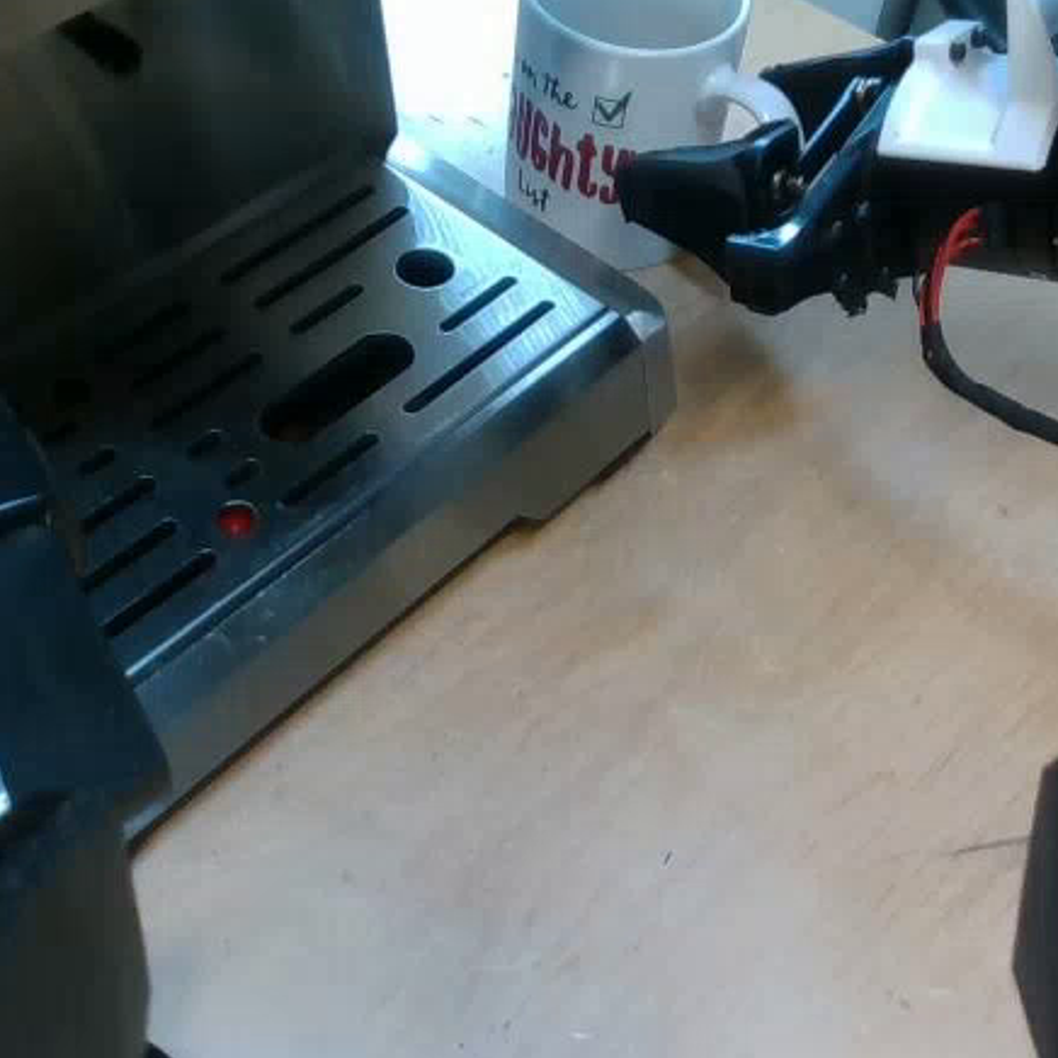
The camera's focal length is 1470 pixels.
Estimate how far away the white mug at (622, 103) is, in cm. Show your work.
Actual size ≈ 9.9 cm
Edge pixels: (513, 103), (787, 103)
Size in the image = 787 - 513 = 274 px
Depth = focal length × actual size / size in the image = 1470 × 9.9 / 274 = 53.1 cm
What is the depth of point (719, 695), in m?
0.443
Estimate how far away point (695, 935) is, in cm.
39.5
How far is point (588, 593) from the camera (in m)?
0.462
